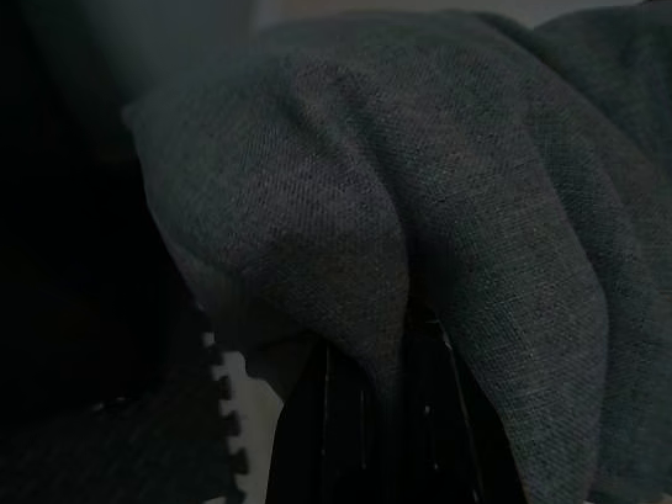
- For the point at (211, 461) and the point at (481, 359), which is farther from the camera?
= point at (211, 461)
- How far is the grey fabric seen at (460, 213) beyond the point at (308, 465) as seen from the camera, in mm?
= 24
- Estimate depth: the point at (501, 80). (in mm)
= 109
- Depth to the point at (497, 158), please. (in mm)
= 97
- Tell me the distance from the viewpoint to the point at (331, 483). (in mm)
= 65
- depth of the point at (321, 237)
(in mm)
= 82
